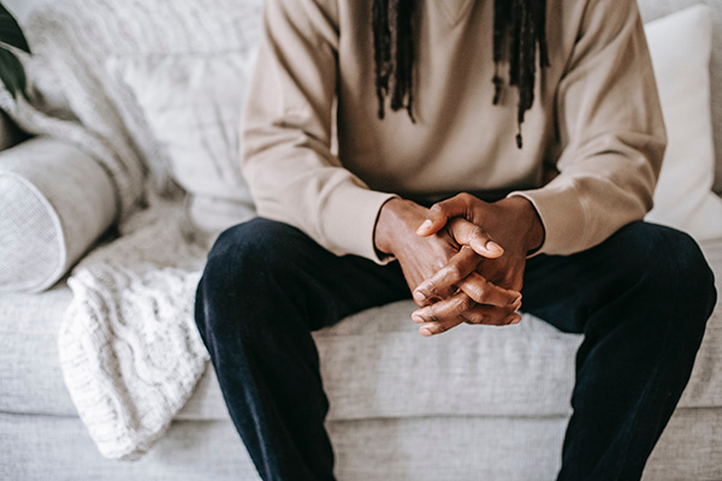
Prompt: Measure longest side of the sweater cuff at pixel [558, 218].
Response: 9.0 cm

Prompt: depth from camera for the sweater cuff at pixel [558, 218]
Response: 110.4 cm

